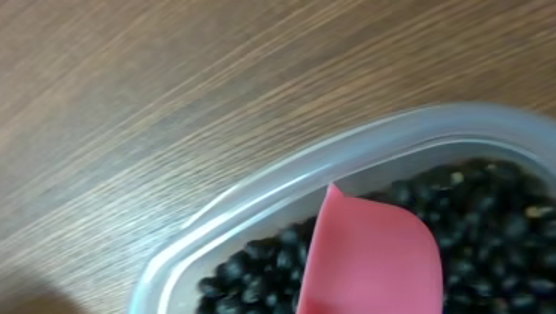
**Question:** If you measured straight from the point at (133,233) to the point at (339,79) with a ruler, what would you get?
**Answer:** 0.139 m.

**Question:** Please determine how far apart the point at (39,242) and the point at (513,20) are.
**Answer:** 0.279 m.

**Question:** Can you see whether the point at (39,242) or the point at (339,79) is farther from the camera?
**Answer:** The point at (39,242).

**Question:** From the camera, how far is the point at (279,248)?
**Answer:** 0.171 m.

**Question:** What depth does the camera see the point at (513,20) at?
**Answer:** 0.181 m.

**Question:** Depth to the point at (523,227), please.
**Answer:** 0.149 m.

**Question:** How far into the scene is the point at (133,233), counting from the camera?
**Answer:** 0.264 m.

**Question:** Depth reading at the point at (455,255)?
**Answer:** 0.163 m.

